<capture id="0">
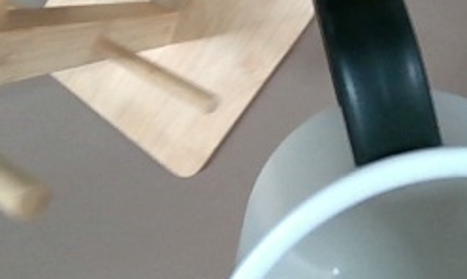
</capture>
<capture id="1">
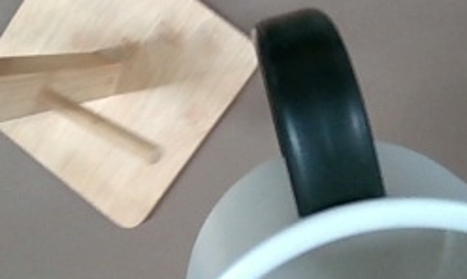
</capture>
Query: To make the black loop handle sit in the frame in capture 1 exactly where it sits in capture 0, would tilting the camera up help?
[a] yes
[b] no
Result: b
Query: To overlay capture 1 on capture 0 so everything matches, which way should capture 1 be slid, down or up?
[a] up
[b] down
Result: a
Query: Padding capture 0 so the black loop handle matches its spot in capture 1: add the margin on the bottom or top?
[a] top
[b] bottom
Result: a
